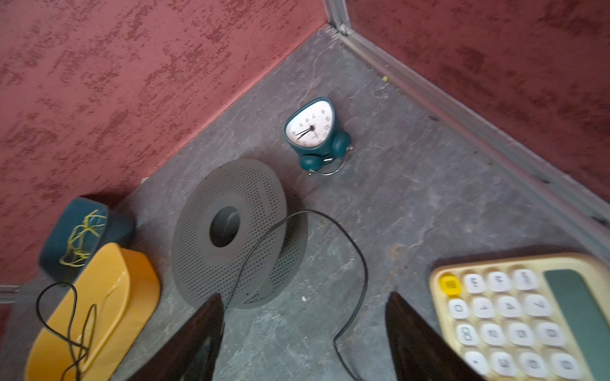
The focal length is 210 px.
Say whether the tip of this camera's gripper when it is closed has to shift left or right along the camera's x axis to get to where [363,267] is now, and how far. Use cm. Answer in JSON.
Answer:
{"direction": "right", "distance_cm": 7.8}

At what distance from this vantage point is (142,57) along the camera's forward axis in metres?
0.409

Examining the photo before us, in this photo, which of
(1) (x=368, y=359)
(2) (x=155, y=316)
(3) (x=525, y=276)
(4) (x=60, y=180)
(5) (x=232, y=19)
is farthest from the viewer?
(4) (x=60, y=180)

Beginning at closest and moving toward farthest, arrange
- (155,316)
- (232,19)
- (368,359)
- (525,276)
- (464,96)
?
(525,276) < (368,359) < (464,96) < (155,316) < (232,19)

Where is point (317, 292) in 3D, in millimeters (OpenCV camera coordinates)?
(21, 131, 279)

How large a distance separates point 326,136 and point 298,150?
0.045 m

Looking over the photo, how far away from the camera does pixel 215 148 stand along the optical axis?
0.485m

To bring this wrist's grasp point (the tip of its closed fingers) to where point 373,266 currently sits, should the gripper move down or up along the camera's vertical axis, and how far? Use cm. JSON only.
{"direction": "down", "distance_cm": 4.3}

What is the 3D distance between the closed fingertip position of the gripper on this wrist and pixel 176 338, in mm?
47

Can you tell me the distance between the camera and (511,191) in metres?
0.232

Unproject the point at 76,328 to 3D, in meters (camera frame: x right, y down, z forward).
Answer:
(-0.446, 0.267, 0.425)

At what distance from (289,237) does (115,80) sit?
442 millimetres

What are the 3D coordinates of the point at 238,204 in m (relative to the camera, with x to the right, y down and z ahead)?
(-0.089, 0.026, 0.304)

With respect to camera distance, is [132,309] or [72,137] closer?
[132,309]

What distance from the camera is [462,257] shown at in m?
0.229

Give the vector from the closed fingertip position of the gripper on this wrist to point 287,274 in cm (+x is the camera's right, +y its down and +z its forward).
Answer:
(-1.9, 6.8, 20.9)

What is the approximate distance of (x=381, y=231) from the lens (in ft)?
0.897

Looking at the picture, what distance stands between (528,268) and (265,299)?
0.287 m

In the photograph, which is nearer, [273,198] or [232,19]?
[273,198]

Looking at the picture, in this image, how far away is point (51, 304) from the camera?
1.758ft

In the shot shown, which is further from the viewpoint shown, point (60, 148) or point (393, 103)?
point (60, 148)

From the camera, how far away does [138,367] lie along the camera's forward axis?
35.5cm

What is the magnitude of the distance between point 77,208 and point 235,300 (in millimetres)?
589

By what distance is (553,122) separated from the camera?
0.758 ft

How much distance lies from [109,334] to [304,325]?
30.0 cm

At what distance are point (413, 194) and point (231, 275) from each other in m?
0.247

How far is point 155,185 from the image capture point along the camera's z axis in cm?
53.4
